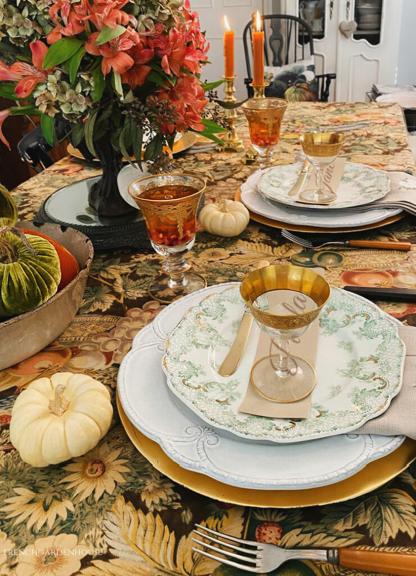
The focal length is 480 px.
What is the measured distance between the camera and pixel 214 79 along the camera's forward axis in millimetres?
4184

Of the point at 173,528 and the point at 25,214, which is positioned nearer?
the point at 173,528

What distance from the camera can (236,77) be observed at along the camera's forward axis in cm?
143

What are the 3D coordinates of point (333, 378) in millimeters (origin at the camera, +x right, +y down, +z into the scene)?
(142, 103, 541)

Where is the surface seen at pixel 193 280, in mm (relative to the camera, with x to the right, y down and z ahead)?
(-26, -13, 815)

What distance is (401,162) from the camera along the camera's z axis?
1.24m

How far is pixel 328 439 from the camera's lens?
1.50 feet

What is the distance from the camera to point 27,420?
1.61 ft

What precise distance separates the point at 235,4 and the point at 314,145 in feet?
11.4

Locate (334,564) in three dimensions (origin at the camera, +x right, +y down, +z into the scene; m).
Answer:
(0.10, 0.23, 0.39)

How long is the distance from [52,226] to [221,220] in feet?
1.04

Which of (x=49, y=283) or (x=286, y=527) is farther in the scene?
(x=49, y=283)

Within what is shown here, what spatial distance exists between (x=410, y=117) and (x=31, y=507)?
3.03 metres

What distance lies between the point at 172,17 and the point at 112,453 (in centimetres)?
66

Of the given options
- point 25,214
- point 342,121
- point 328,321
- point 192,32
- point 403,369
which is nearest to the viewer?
point 403,369

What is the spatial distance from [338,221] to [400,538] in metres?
0.60

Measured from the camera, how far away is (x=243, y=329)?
63 cm

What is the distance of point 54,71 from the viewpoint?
75 cm

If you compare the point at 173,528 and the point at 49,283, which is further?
the point at 49,283

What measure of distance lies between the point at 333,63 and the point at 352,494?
12.2 ft

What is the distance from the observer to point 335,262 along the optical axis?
0.83m

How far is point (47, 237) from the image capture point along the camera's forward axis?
0.75 metres

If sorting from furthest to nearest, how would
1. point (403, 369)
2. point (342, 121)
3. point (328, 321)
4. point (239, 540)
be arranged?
point (342, 121) > point (328, 321) > point (403, 369) > point (239, 540)
